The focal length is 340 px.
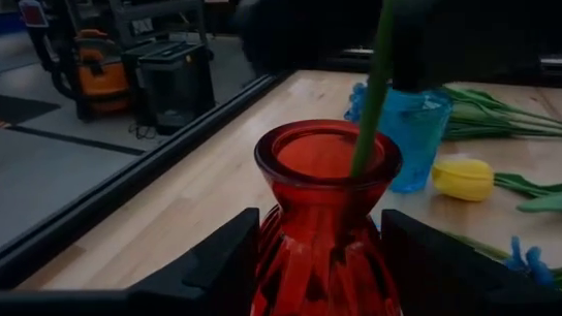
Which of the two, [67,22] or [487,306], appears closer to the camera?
[487,306]

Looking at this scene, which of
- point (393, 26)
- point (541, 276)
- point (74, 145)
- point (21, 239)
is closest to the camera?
point (393, 26)

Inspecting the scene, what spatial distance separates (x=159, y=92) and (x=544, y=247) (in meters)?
2.311

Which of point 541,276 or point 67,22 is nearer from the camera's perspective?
point 541,276

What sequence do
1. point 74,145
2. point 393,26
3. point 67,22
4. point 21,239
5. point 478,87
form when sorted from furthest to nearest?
point 67,22 > point 74,145 > point 478,87 > point 21,239 > point 393,26

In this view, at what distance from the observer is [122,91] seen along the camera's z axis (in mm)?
2503

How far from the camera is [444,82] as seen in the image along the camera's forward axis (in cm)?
6.0

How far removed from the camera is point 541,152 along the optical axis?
33.0 centimetres

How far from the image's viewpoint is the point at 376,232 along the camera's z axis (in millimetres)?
95

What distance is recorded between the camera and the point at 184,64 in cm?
222.8

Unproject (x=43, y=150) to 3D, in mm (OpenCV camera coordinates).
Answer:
(-1558, -49, 2251)

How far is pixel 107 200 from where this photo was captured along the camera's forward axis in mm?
287

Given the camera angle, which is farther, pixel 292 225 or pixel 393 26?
pixel 292 225

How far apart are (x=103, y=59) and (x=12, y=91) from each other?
1596 mm

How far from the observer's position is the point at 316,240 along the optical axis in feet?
0.286

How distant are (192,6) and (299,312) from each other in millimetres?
3981

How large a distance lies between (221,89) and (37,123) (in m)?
1.424

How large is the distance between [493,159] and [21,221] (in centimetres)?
198.0

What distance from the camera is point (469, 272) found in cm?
6.3

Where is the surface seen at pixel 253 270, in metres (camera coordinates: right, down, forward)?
(-0.007, 0.031, 0.091)

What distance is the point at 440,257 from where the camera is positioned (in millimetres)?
70

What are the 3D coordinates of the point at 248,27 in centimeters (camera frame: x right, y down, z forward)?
(-0.6, -2.4, 6.2)

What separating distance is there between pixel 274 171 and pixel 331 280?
3.2cm
